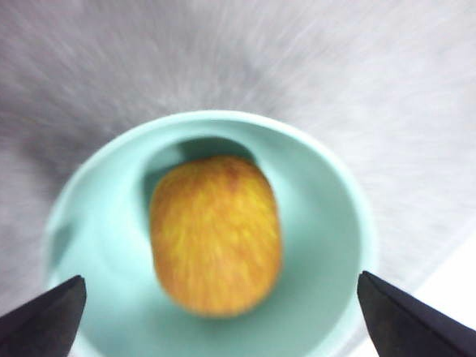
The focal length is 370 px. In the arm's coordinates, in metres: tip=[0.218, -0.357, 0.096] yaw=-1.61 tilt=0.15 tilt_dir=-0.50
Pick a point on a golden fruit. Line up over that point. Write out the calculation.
Golden fruit: at (216, 235)
Spot straight below the gripper: (221, 255)
Gap right in the image ≈ -0.002 m
Gap up in the image ≈ 0.009 m
Image right, in the arm's axes = (cos(yaw), sin(yaw)) = (cos(-1.61), sin(-1.61)) = (-0.039, -0.999)
Image up, in the arm's axes = (-sin(yaw), cos(yaw)) = (0.999, -0.039)
Move = gap right * image right + gap up * image up = -0.002 * (-0.039, -0.999) + 0.009 * (0.999, -0.039) = (0.009, 0.002) m
New position = tip + move = (0.218, -0.357) + (0.009, 0.002) = (0.227, -0.355) m
Length of the move = sqrt(0.009^2 + 0.002^2) = 0.009 m
Lined up before the move (within 0.02 m)? 0.009 < 0.02, so yes
